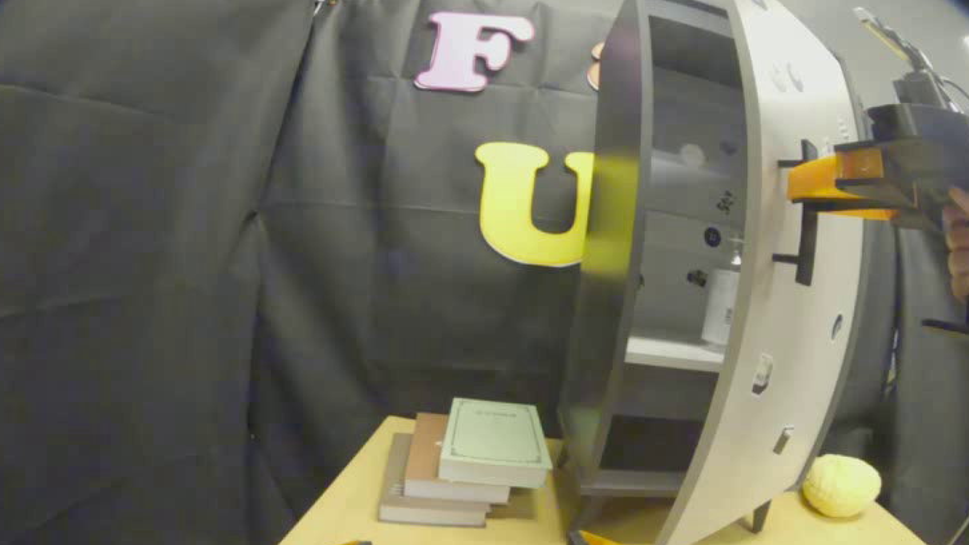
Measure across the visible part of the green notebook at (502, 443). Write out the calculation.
True span ≈ 17.2 cm
Endpoints: (445, 438), (547, 448)
Span in pixels = sqrt((547 - 445)^2 + (448 - 438)^2) = 102 px
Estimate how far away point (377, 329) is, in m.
0.97
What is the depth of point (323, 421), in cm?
98.9
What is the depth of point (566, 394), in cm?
79.3
